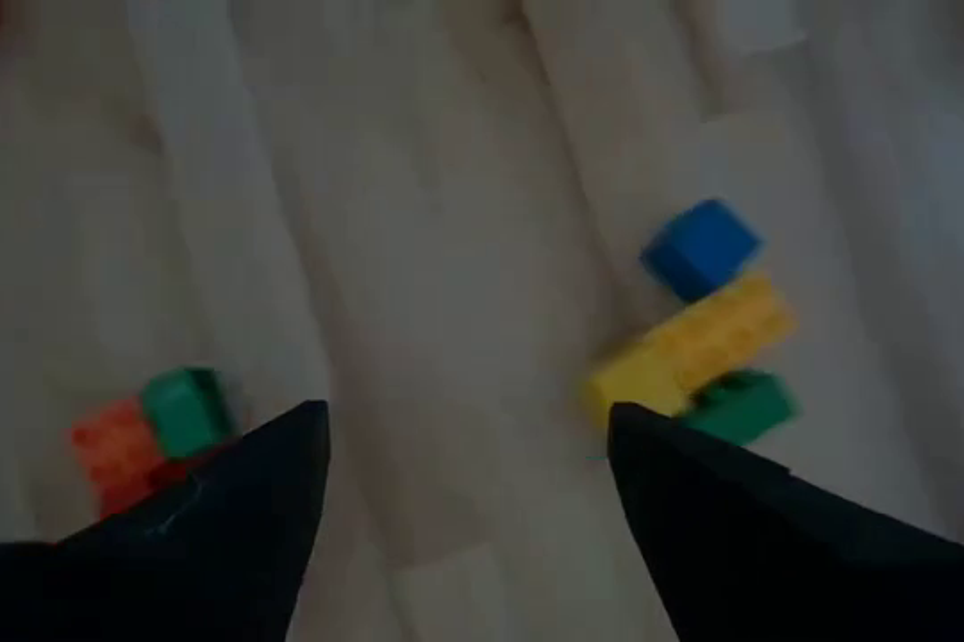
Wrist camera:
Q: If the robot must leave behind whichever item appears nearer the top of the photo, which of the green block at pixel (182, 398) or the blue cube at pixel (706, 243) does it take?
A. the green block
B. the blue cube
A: A.
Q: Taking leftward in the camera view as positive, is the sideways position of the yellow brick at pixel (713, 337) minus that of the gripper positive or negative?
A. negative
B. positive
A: A.
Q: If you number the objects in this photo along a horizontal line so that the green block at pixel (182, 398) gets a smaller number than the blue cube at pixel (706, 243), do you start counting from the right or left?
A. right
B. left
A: B.
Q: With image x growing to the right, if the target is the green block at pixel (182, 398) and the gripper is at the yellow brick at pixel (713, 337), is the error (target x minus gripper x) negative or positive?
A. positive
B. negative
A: B.
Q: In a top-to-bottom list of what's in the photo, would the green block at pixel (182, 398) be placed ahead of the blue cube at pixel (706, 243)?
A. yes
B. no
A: B.
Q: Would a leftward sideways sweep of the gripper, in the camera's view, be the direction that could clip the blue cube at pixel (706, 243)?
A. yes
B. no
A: B.
